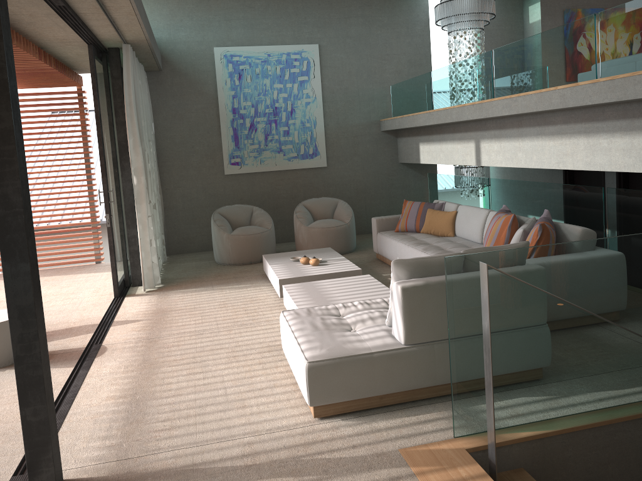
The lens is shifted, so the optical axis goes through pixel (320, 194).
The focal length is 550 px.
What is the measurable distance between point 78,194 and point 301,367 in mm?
10473

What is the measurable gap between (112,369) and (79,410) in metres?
0.67

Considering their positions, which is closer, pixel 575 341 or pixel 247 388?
pixel 575 341

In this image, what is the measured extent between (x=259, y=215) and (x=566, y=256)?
5.77 meters

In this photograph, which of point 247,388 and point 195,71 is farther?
point 195,71

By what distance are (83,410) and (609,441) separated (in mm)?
3168

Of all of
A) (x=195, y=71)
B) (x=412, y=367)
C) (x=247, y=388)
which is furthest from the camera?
(x=195, y=71)

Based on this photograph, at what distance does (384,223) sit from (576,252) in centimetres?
440

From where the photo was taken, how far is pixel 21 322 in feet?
8.55

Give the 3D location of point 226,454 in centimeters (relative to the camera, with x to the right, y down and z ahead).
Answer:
(-50, 139, 294)

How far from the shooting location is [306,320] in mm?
3791

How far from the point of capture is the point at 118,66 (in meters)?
6.72

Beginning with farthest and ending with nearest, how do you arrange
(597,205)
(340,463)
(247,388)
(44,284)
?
(44,284) > (597,205) > (247,388) > (340,463)

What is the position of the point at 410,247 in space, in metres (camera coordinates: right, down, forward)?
(1.01, 0.59, 6.21)

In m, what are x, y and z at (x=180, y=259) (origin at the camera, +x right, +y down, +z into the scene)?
(-2.17, 1.01, 8.54)

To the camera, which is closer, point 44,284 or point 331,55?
point 44,284

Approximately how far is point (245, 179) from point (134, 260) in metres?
2.72

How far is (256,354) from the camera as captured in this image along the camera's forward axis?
14.3 feet

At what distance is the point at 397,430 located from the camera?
3063 millimetres

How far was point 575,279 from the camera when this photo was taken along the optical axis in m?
3.04

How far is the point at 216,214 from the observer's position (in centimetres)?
819

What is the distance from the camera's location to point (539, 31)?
9647mm

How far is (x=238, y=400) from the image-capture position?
3571mm
